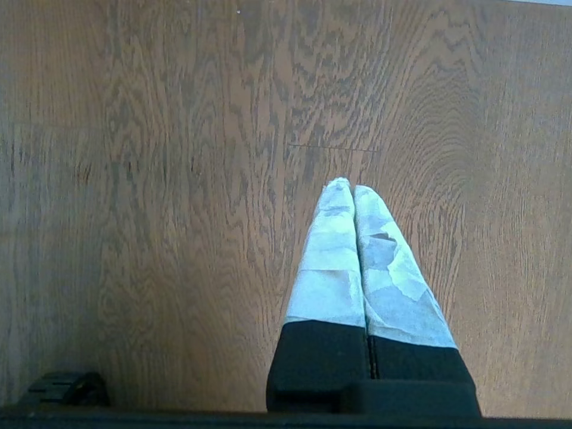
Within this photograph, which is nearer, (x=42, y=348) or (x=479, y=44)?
(x=479, y=44)

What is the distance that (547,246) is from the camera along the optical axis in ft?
1.80

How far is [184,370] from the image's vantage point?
1.978ft

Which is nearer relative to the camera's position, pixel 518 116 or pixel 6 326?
pixel 518 116

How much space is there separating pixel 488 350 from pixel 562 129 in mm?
352

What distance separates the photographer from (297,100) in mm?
548

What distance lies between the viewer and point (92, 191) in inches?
22.92

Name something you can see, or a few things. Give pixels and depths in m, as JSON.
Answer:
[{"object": "wood floor", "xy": [168, 179], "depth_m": 0.573}]

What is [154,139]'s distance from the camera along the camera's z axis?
0.57m

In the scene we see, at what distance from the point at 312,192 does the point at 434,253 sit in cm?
20.6

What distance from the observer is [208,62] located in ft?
1.81

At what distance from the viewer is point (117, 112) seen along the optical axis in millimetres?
568

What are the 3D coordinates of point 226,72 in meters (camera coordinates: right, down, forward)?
(-0.083, -0.202, 0.551)

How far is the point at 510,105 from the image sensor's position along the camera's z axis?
1.734 ft

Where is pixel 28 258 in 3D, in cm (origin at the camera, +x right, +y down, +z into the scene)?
(-38.4, 6.6, 59.9)

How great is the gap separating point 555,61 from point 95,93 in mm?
660

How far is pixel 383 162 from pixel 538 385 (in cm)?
43.5

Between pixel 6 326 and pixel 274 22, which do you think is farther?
pixel 6 326
